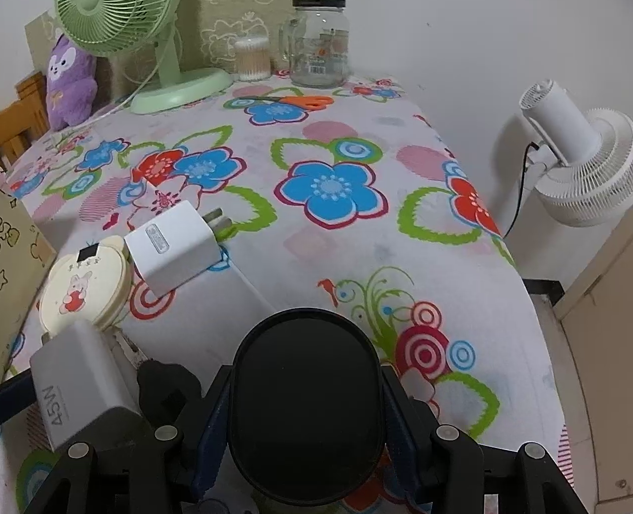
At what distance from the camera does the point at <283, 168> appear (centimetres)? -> The camera is 24.2 cm from the point at <283, 168>.
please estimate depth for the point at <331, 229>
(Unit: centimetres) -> Roughly 19.4 cm.
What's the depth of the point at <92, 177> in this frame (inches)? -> That's 10.1 in.
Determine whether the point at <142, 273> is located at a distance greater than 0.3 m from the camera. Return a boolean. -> false
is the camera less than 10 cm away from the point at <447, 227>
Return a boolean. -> false
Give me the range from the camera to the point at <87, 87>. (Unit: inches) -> 15.2 in from the camera.
